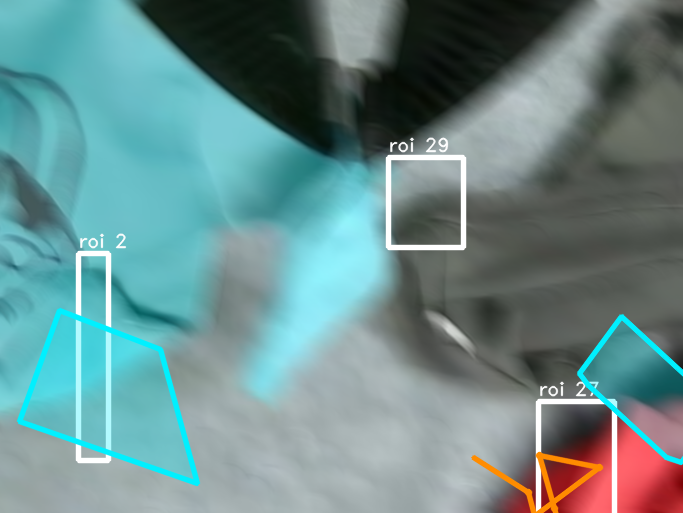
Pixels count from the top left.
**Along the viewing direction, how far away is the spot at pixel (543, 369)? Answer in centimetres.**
25.2

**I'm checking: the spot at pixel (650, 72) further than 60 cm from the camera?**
No.

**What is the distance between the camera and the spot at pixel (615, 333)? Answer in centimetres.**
24.3

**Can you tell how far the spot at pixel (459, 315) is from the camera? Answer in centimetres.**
24.9

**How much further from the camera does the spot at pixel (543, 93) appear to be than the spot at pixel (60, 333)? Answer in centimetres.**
5.1

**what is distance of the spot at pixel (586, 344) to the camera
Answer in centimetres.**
24.6

